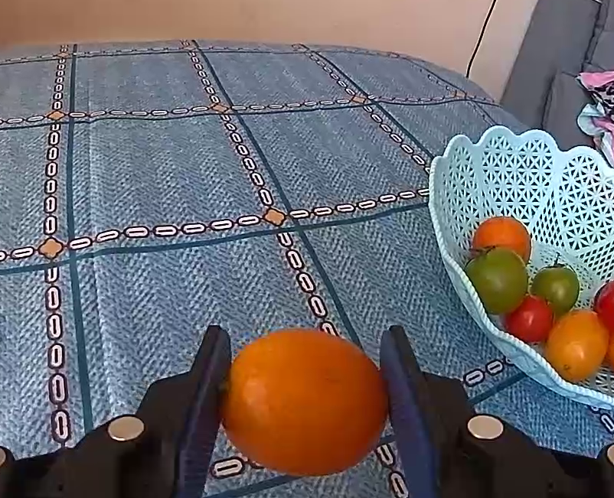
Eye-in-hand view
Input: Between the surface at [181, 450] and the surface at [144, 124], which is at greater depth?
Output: the surface at [144, 124]
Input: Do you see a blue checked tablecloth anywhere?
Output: yes
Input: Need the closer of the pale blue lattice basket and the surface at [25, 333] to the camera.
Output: the surface at [25, 333]
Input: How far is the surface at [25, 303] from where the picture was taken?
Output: 7.7 inches
